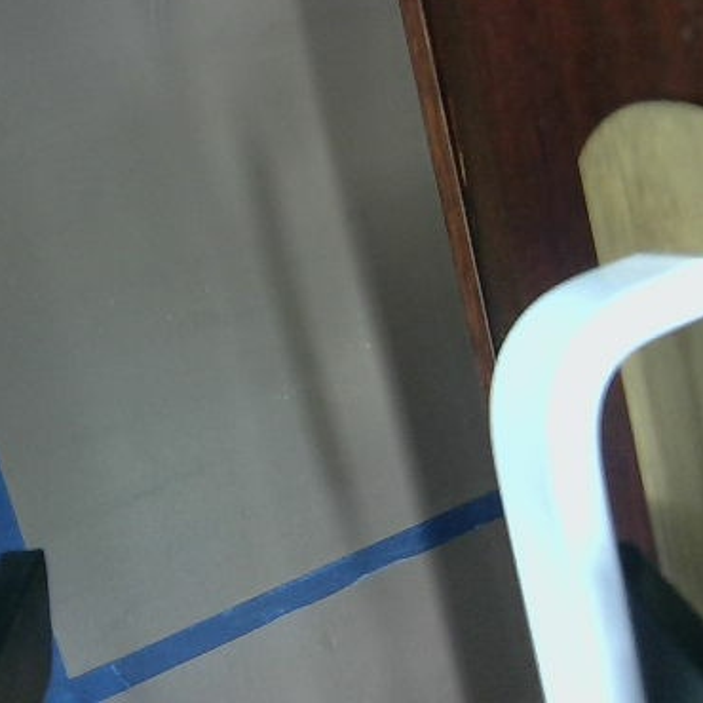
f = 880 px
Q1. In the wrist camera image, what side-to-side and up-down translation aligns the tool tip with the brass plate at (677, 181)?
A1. right by 54 millimeters and up by 71 millimeters

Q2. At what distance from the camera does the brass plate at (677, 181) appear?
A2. 133 millimeters

